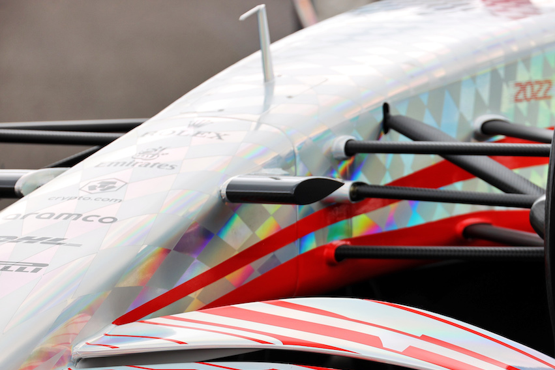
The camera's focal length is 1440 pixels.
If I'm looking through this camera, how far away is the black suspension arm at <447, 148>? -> 2.09 metres
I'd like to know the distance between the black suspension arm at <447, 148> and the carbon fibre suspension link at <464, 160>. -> 0.17 metres
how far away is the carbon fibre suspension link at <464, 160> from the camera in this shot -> 2.26 metres
